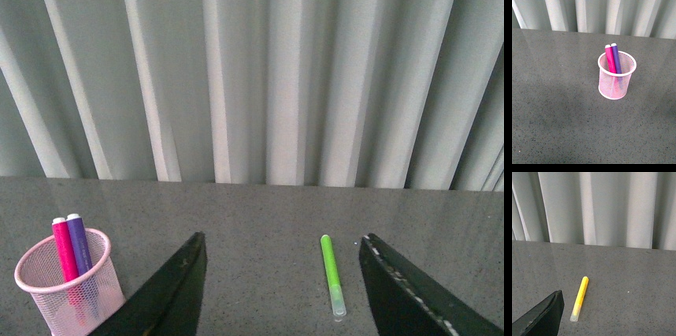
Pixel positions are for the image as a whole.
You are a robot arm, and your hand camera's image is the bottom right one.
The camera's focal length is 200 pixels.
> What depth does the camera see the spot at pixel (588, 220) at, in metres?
It's 0.637 metres away.
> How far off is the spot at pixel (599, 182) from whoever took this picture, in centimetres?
56.5 centimetres.
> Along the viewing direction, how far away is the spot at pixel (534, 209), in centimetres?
About 67.4 centimetres from the camera.
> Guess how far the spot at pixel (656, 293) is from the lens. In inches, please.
Maybe 18.1 inches.
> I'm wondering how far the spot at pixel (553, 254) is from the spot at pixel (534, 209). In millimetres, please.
I get 164 millimetres.
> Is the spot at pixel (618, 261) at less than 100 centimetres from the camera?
Yep.
